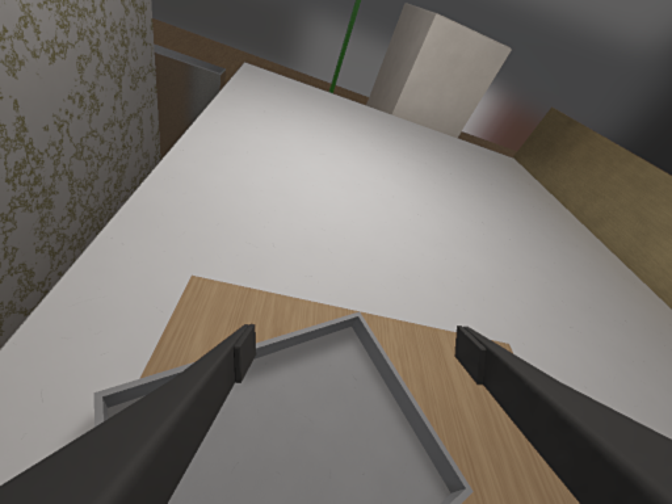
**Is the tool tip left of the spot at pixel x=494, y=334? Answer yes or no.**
yes

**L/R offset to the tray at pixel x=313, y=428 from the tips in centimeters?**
2.8 cm to the left

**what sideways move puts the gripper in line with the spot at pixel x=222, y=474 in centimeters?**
9.1 cm to the left

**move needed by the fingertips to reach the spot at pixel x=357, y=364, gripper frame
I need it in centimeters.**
1.5 cm to the right, then 10.7 cm down, then 16.9 cm forward

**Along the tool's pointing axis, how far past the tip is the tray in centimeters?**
roughly 10.6 cm

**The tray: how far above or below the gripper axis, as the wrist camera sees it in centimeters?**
13.1 cm down

